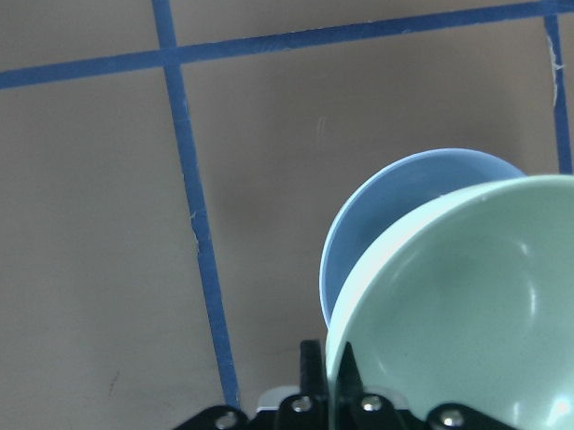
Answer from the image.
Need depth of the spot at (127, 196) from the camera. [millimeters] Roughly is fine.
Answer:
258
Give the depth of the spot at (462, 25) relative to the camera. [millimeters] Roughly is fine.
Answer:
268
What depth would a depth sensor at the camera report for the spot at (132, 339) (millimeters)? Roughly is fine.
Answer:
267
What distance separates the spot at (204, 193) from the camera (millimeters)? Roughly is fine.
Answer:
263
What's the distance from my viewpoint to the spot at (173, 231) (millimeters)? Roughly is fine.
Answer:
263
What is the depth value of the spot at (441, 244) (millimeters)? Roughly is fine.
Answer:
168
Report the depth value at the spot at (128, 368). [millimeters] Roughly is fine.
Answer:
268
